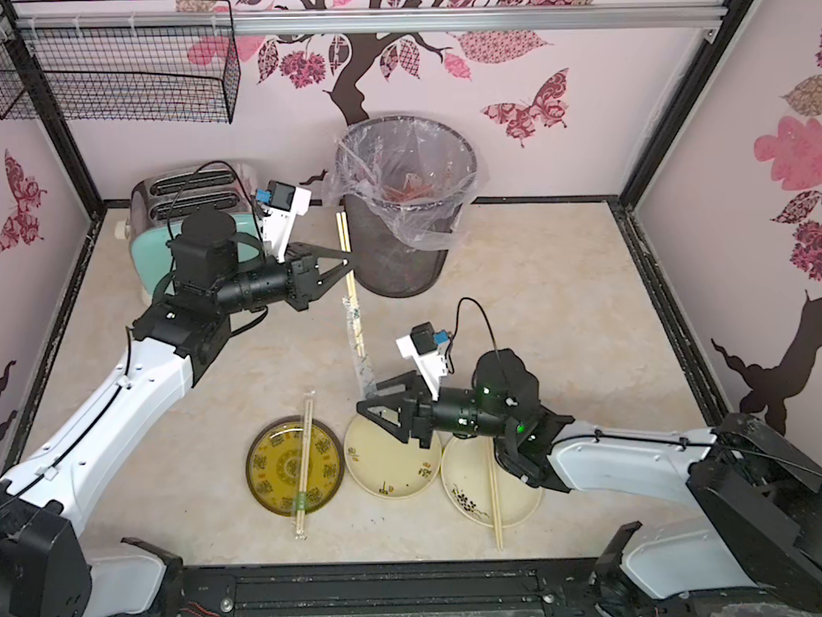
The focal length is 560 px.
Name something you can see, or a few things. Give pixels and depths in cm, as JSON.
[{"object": "clear plastic bin liner", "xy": [417, 174], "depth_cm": 107.0}, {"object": "dark green yellow plate", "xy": [275, 454], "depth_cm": 88.3}, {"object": "black mesh trash bin", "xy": [405, 182], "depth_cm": 109.4}, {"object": "wrapped chopsticks on green plate", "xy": [307, 431], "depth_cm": 88.4}, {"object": "black base rail", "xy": [364, 595], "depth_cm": 76.6}]
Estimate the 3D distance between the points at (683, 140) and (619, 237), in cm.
22.3
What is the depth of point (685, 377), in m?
0.97
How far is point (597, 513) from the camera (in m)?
0.83
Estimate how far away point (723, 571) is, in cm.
52.4
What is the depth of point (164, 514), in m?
0.83
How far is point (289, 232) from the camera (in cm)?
65.3
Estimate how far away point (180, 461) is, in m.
0.89
